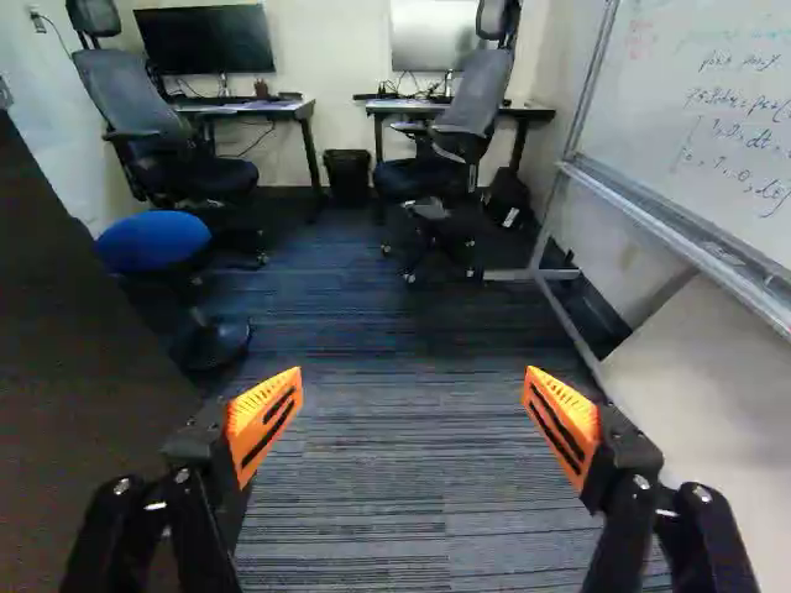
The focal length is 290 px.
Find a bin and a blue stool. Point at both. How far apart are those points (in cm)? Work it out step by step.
Bin: pixel (349, 176), depth ≈ 235.6 cm
Blue stool: pixel (153, 241), depth ≈ 89.1 cm
Difference across the image ≈ 90.8 cm
Depth difference = 235.6 − 89.1 = 146.5 cm
Straight-line distance = √(difference across the image² + depth difference²) = √(90.8² + 146.5²) = 172.4 cm
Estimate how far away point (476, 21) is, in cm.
127.9
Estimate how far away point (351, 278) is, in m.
1.72
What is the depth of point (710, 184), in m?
0.66
